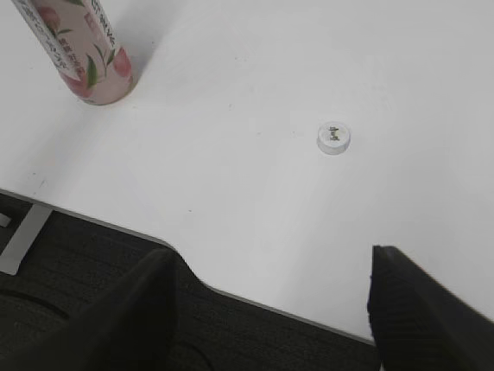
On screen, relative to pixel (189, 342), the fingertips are higher.
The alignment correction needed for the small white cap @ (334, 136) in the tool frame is 2.3 inches right and 1.6 inches down.
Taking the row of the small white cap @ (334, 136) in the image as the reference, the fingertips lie below it.
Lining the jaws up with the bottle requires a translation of 6.1 inches left and 1.9 inches up.
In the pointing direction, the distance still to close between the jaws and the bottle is 10.6 inches.
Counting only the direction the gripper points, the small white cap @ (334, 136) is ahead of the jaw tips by 10.6 inches.
